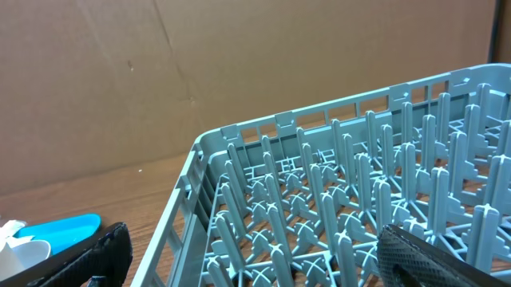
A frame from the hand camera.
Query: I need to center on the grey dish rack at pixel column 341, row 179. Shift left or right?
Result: right
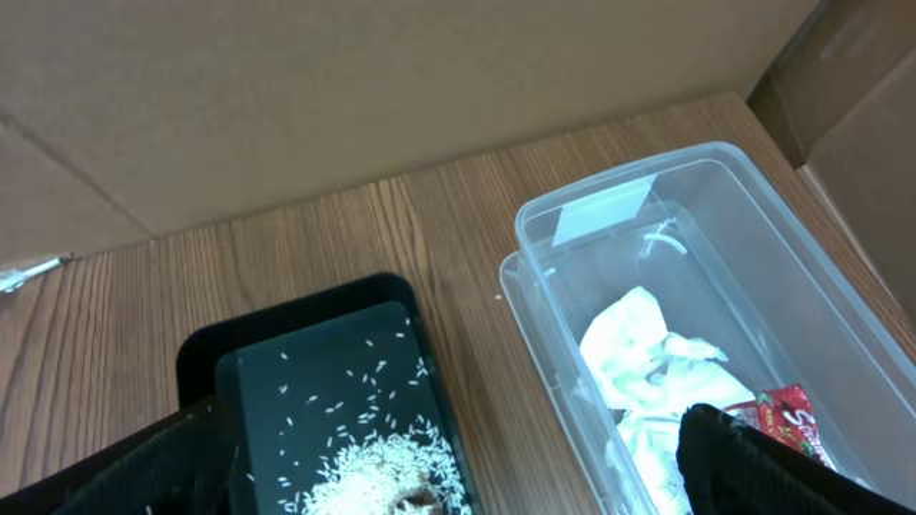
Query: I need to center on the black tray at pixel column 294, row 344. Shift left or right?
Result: left
